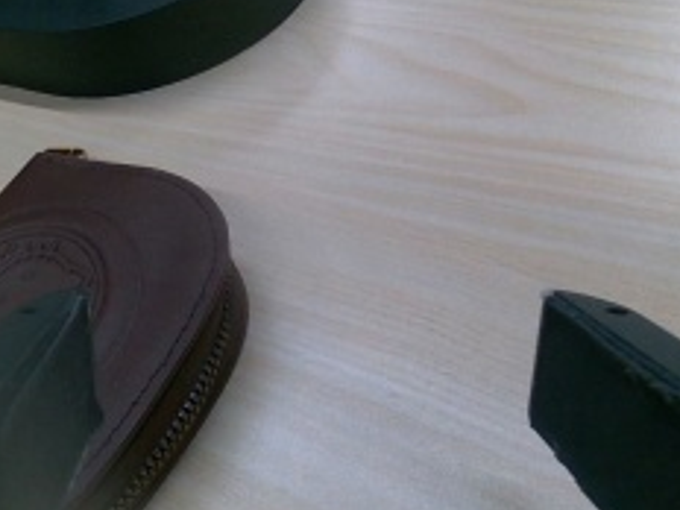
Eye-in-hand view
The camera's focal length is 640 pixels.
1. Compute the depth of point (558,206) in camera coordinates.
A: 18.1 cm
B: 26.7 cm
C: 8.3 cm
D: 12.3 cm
A
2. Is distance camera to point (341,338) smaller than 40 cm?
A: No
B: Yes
B
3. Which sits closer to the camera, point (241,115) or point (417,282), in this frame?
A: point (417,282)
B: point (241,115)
A
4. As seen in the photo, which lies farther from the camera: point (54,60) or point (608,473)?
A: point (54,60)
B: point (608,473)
A
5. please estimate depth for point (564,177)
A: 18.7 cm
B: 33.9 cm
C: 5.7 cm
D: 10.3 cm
A
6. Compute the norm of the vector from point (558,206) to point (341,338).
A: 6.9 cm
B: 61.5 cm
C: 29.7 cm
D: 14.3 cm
A
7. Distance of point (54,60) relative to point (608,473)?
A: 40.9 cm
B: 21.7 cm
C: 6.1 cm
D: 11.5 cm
B
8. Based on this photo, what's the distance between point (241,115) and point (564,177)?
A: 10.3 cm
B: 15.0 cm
A
